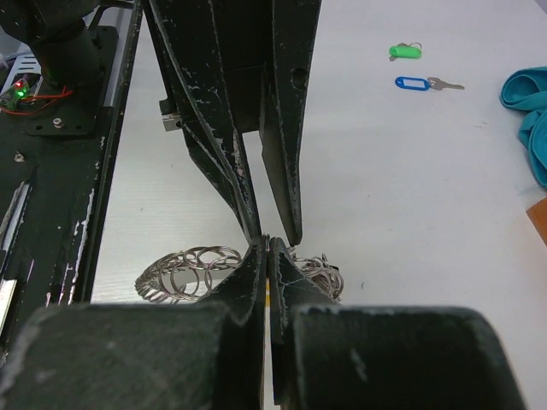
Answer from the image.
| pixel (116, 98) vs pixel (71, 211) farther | pixel (116, 98) |
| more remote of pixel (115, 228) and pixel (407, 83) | pixel (407, 83) |
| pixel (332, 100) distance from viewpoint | 0.427 m |
